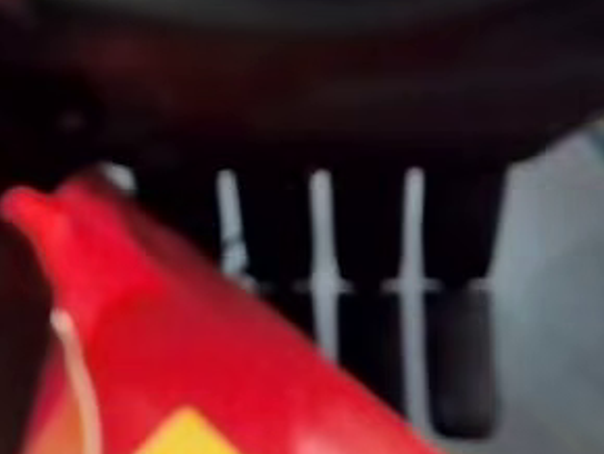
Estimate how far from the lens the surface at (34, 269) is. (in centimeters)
7.9

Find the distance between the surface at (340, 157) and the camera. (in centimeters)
7.2

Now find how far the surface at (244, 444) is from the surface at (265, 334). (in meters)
0.017

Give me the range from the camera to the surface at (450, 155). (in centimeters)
6.9

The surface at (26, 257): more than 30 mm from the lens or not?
yes

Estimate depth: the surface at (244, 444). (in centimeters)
8.6

